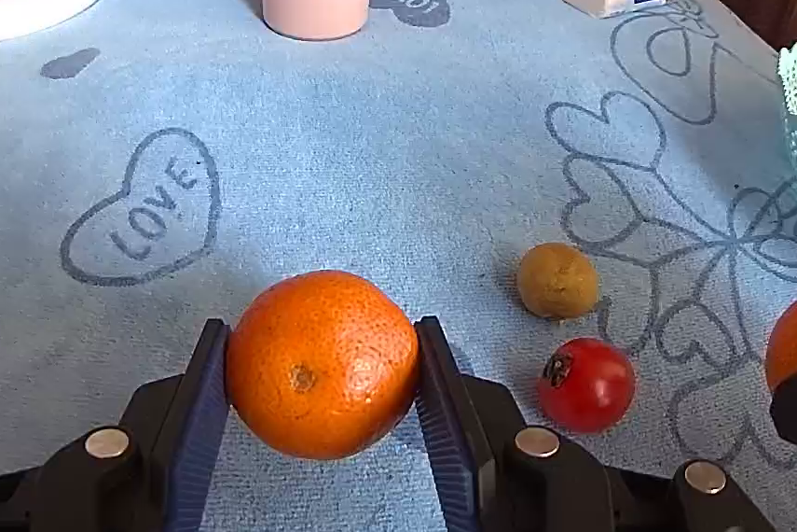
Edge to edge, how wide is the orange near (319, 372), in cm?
roughly 3.6 cm
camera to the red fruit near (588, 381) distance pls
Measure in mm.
Estimated at 142 mm.
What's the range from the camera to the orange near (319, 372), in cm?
It's 9.9 cm away.
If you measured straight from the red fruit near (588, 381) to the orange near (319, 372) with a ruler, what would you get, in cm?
Close to 9.0 cm.
